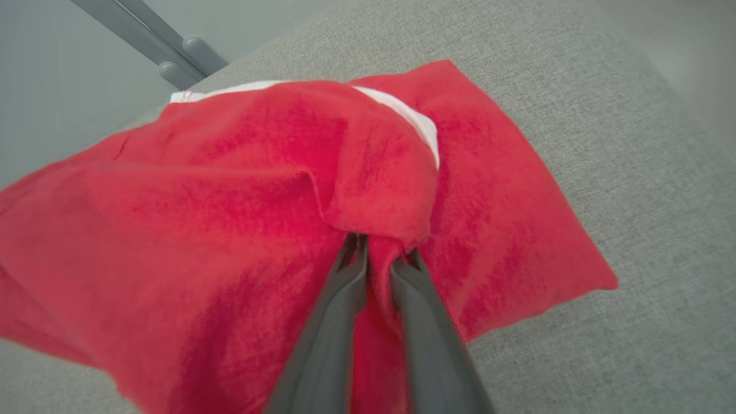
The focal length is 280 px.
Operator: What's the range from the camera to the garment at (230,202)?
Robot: The garment at (230,202) sits about 12.9cm away.
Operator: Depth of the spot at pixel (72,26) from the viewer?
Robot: Around 38.7cm.
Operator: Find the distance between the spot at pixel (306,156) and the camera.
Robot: Roughly 12.6cm from the viewpoint.
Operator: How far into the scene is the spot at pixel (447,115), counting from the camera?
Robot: About 14.0cm from the camera.
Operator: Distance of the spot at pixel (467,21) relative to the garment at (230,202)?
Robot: My estimate is 18.5cm.
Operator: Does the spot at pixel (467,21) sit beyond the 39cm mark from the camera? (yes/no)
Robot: no
